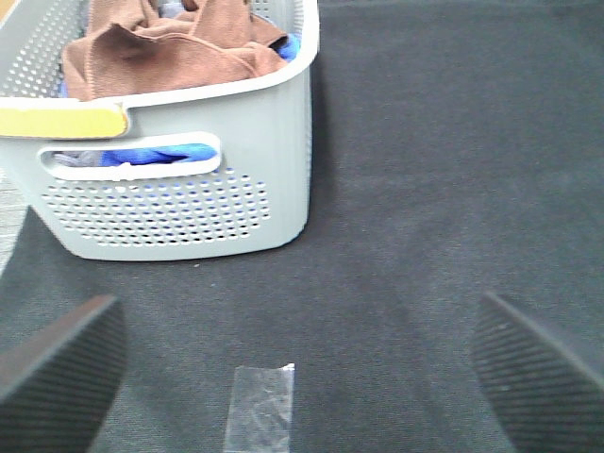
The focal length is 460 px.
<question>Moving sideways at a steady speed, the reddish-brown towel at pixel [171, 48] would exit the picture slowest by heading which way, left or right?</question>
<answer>Right.</answer>
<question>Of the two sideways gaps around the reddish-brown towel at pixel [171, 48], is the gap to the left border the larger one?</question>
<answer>No.</answer>
